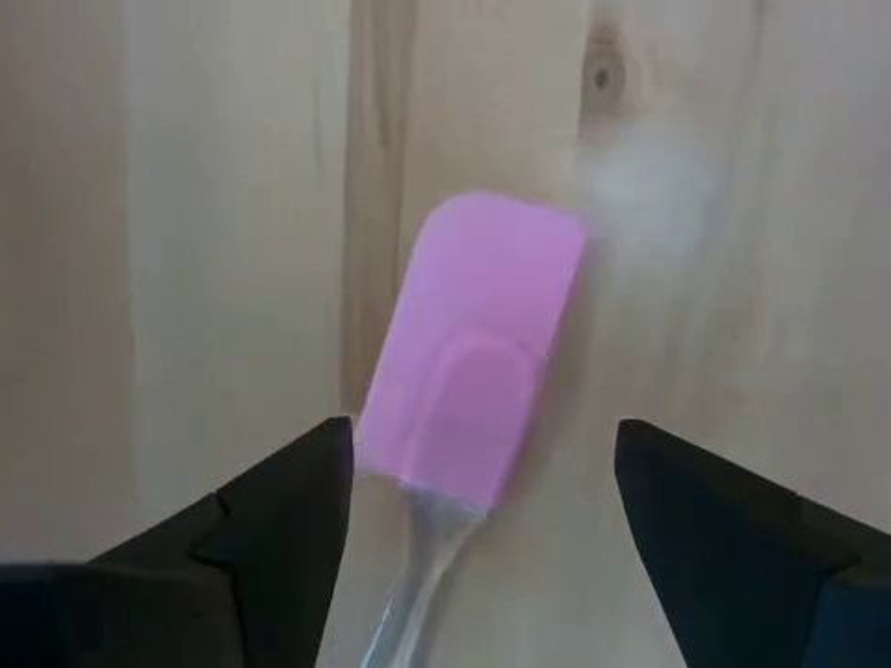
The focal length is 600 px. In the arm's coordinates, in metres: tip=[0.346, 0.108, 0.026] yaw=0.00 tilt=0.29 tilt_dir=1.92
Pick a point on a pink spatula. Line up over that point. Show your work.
Pink spatula: pixel (472, 344)
Spot straight below the gripper: (488, 426)
Offset right in the picture ≈ -0.004 m
Offset up in the picture ≈ 0.017 m
Picture right, in the arm's axes = (cos(yaw), sin(yaw)) = (cos(0.00), sin(0.00)) = (1.000, 0.000)
Picture up, in the arm's axes = (-sin(yaw), cos(yaw)) = (0.000, 1.000)
Move = offset right × picture right + offset up × picture up = -0.004 × (1.000, 0.000) + 0.017 × (0.000, 1.000) = (-0.004, 0.017) m
Target = tip + move = (0.346, 0.108) + (-0.004, 0.017) = (0.342, 0.125) m
Distance to move = √((-0.004)² + 0.017²) = 0.017 m
Lined up to begin with (within 0.02 m)? 0.017 < 0.02, so yes
